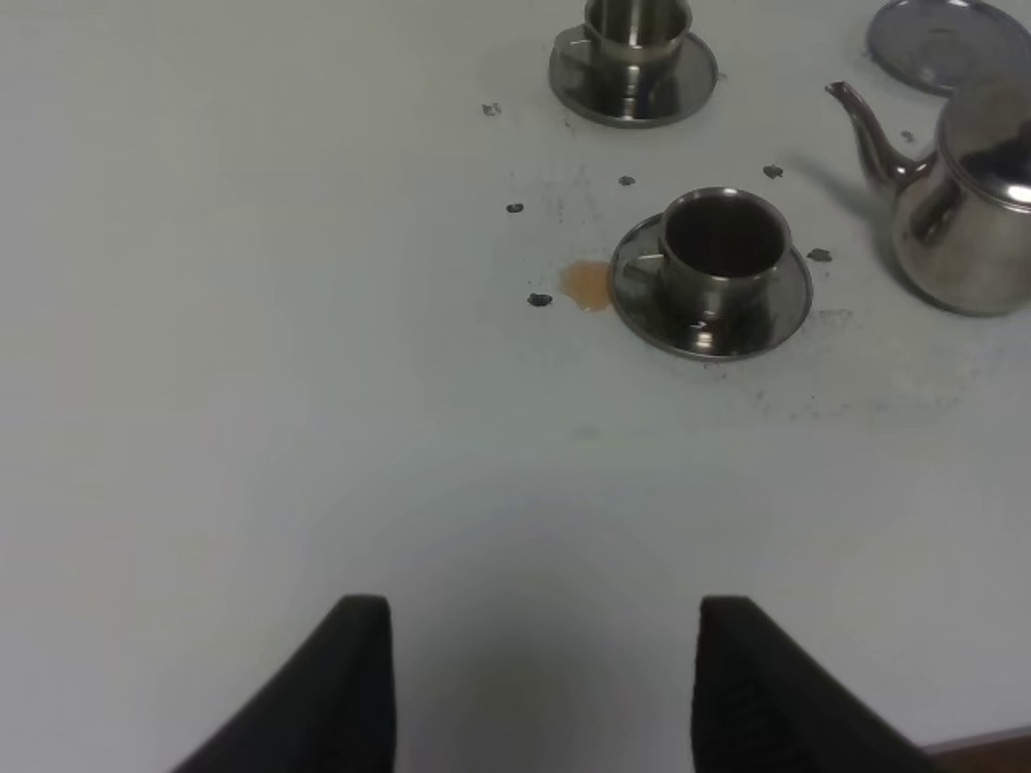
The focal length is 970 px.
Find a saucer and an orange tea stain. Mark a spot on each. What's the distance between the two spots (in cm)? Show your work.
Saucer: at (761, 329), depth ≈ 43.6 cm
Orange tea stain: at (585, 281), depth ≈ 46.3 cm
Offset in the image plane ≈ 8.0 cm
Depth offset = 46.3 − 43.6 = 2.7 cm
Total distance = √(offset in the image plane² + depth offset²) = √(8.0² + 2.7²) = 8.4 cm
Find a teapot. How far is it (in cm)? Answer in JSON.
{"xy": [960, 213], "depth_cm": 41.2}
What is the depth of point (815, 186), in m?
0.51
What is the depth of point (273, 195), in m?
0.49
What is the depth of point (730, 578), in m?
0.38
